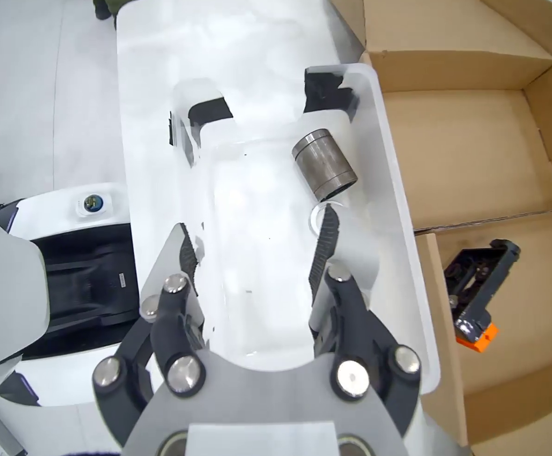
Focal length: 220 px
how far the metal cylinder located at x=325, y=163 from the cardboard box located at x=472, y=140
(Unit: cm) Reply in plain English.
Taking depth into account, the metal cylinder located at x=325, y=163 and the cardboard box located at x=472, y=140 are 24 cm apart.
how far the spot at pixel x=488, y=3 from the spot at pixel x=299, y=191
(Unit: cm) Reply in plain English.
Taking depth into account, the spot at pixel x=488, y=3 and the spot at pixel x=299, y=191 are 48 cm apart.
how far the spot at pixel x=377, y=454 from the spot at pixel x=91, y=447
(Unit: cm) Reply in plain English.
Taking depth into account, the spot at pixel x=377, y=454 and the spot at pixel x=91, y=447 are 130 cm apart.
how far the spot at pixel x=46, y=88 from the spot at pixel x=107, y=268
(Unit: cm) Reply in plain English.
Taking depth into account, the spot at pixel x=46, y=88 and the spot at pixel x=107, y=268 are 118 cm apart.
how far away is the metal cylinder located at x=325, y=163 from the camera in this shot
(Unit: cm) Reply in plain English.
Looking through the camera, the metal cylinder located at x=325, y=163 is about 24 cm away.
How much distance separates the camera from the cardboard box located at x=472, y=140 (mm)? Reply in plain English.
The cardboard box located at x=472, y=140 appears at a camera distance of 300 mm.
